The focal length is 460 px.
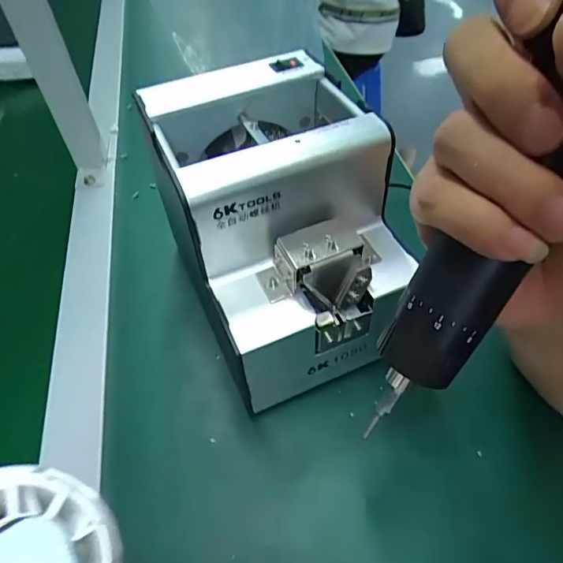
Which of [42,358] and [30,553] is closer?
[30,553]

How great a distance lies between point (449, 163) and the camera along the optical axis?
15.8cm

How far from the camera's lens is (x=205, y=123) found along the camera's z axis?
29.8 centimetres

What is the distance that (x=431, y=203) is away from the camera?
0.534 feet

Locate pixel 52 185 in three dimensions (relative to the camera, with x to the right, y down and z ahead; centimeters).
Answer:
(-23.6, -9.9, 47.8)

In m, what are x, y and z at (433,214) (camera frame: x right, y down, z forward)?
(0.054, -0.024, 0.163)

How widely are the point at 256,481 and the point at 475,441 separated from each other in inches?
5.50

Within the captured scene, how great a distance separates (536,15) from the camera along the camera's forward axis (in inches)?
5.34

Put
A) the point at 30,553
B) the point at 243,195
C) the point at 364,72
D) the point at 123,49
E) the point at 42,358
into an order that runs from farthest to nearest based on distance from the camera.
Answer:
the point at 364,72 > the point at 123,49 > the point at 42,358 > the point at 243,195 > the point at 30,553

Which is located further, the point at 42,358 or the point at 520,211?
the point at 42,358

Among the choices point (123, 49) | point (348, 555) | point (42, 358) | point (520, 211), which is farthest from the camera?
point (123, 49)

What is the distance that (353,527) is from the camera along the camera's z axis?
0.281 metres

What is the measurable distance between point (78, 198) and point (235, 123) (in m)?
0.225

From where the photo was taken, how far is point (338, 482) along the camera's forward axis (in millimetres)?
289

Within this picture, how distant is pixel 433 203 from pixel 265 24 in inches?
14.38

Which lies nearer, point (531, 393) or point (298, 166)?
point (298, 166)

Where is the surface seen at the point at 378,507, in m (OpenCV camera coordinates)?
(0.059, 0.138, 0.282)

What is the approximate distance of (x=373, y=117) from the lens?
10.39 inches

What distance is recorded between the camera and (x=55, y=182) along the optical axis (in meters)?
0.476

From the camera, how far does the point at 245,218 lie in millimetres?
255

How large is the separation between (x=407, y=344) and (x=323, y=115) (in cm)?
19.3

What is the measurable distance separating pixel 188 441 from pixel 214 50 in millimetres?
459

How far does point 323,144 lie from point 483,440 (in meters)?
0.206
